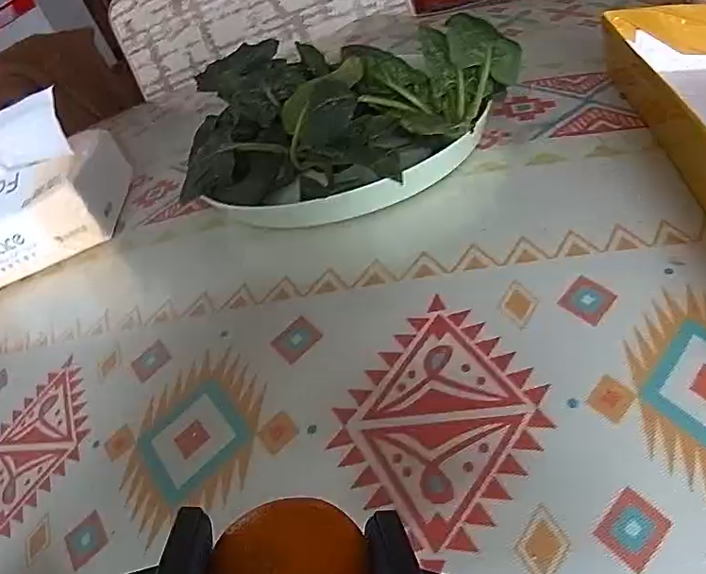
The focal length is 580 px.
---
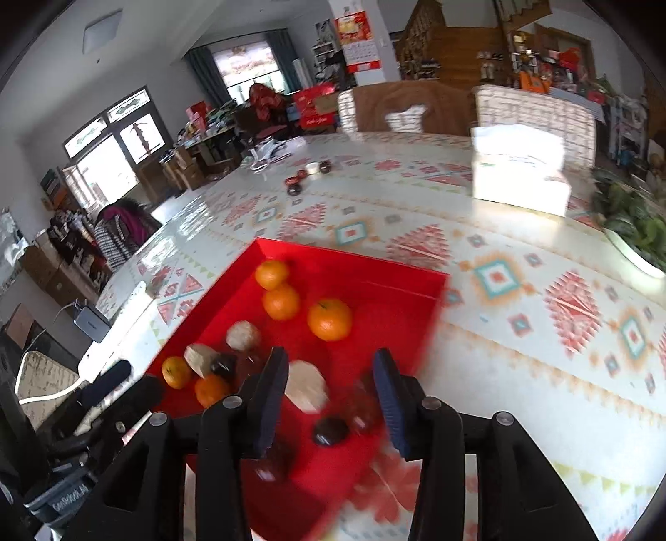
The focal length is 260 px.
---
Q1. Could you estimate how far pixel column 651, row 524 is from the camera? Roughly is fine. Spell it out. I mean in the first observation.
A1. One hundred thirty-five millimetres

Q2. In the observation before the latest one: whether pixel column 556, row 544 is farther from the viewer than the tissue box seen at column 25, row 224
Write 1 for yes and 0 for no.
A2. 0

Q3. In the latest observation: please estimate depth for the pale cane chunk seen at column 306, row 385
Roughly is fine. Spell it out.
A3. One hundred seventy-three millimetres

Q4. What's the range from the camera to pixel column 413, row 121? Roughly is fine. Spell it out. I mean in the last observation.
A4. Six hundred seventy-six millimetres

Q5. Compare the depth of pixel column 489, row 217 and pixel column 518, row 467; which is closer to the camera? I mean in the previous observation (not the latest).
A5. Pixel column 518, row 467

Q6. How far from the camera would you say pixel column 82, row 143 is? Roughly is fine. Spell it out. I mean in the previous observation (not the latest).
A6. Three hundred fifty-seven millimetres

